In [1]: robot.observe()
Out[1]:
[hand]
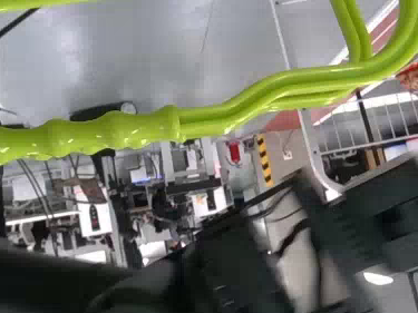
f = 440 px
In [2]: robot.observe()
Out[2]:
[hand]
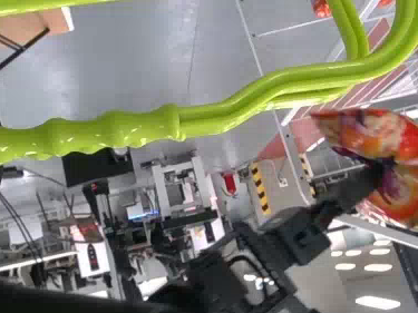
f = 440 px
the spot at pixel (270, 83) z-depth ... 18.5 cm
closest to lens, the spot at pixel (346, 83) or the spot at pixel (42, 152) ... the spot at pixel (42, 152)
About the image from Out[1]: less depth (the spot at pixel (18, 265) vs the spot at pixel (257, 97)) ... the spot at pixel (257, 97)
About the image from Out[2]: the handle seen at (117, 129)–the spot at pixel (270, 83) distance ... 6.6 cm
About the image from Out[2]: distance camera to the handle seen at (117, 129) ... 16.7 cm
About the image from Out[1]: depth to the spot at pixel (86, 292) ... 34.5 cm
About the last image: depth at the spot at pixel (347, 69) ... 18.7 cm
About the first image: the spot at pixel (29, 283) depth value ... 35.0 cm
